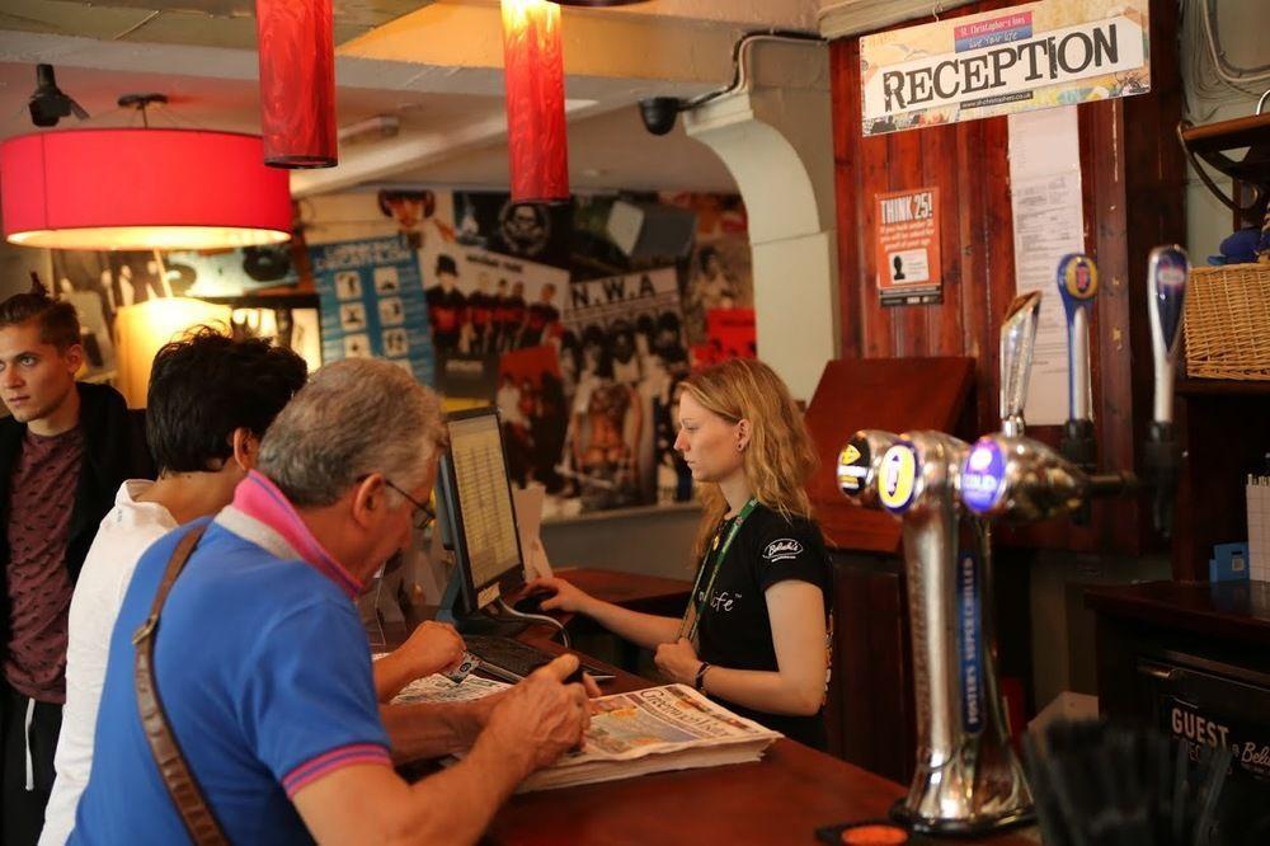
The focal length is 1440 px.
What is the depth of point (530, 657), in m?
2.781
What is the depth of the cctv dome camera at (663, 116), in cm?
545.3
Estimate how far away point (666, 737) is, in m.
2.084
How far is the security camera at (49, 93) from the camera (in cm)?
498.8
